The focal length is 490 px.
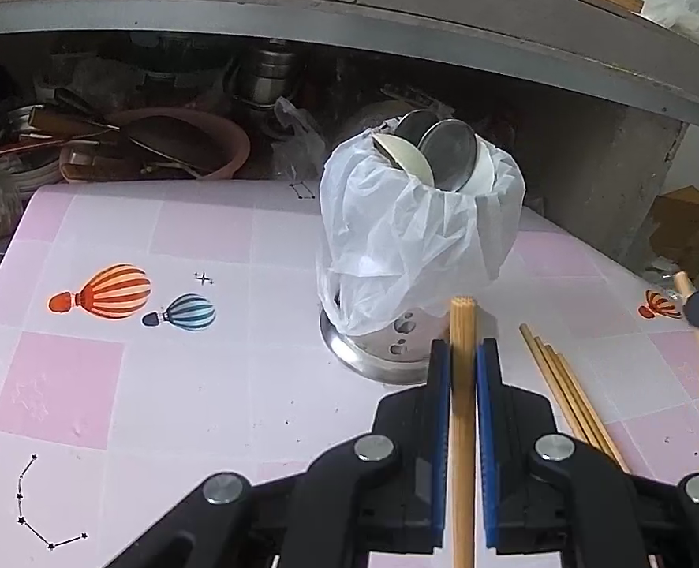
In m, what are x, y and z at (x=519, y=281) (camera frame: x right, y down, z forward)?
(0.181, -0.002, 0.498)

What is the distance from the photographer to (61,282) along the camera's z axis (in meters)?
0.38

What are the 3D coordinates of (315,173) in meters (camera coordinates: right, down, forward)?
(-0.051, -0.152, 0.668)

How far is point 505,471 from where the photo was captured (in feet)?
0.24

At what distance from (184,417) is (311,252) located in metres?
0.21

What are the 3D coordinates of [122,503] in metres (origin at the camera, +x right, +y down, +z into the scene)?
(-0.148, 0.136, 0.258)

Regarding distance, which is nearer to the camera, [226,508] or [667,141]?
[226,508]

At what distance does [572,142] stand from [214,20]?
1.698 ft

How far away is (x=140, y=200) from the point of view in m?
0.47

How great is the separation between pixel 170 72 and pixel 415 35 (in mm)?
511

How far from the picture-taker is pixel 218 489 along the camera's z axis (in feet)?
0.25

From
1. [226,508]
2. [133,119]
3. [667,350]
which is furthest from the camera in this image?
[133,119]

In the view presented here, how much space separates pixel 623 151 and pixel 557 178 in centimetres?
13.0

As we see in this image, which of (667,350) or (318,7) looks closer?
(318,7)

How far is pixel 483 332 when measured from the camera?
0.43 m

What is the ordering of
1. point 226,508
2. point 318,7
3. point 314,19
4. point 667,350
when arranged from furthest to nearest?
point 667,350 → point 314,19 → point 318,7 → point 226,508

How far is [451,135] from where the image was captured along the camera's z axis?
0.32 meters

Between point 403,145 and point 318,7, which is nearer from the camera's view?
point 403,145

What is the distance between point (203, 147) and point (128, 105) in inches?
7.29

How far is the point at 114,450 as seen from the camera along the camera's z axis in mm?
284

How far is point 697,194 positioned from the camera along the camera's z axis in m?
1.19

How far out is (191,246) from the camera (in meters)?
0.45

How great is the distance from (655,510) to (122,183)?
1.777 feet
